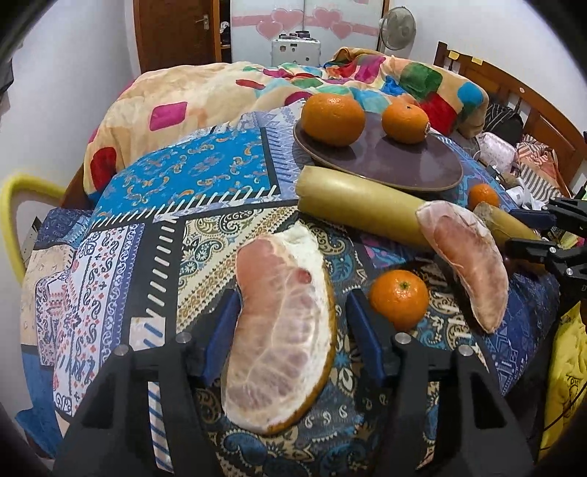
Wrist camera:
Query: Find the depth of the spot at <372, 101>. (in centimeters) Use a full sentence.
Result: The distance between the lens and the spot at <372, 101> is 50.1 centimeters.
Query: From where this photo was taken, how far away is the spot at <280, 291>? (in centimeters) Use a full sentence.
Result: From the viewpoint of this photo, the spot at <280, 291> is 10.5 centimeters away.
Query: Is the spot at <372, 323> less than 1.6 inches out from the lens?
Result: No.
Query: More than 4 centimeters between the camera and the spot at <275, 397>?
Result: Yes.
